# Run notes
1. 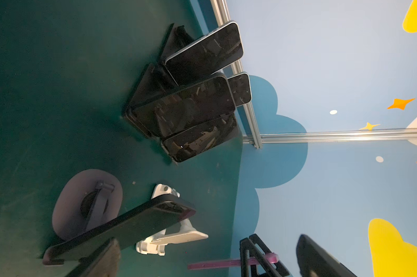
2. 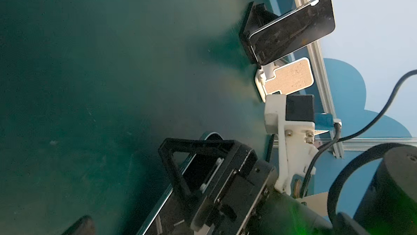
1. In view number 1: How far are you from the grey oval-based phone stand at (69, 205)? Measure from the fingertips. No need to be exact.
188 mm
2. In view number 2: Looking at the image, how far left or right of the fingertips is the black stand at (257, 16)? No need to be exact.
right: 92 mm
